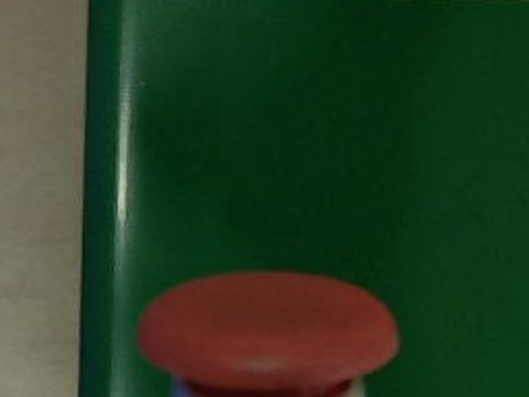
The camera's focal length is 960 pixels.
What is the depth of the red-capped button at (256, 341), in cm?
15.6
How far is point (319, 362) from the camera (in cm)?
14.6
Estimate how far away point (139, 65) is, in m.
0.26
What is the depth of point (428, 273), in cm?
26.8
